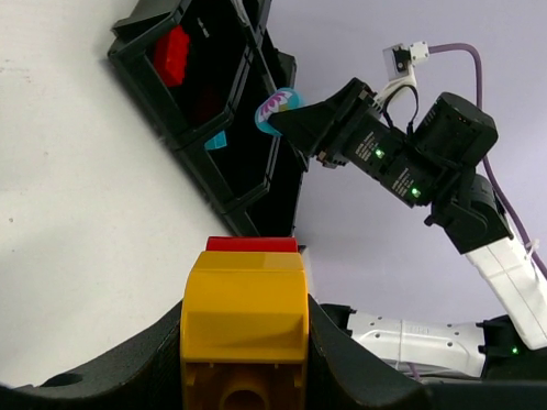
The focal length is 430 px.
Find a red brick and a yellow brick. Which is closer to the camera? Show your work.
Red brick: at (252, 244), depth ~ 14.2 cm
Yellow brick: at (244, 366), depth ~ 10.7 cm
Comparison: 10.7 < 14.2
Answer: yellow brick
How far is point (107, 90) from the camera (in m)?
0.41
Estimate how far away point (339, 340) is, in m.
0.10
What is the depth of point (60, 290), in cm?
35.4
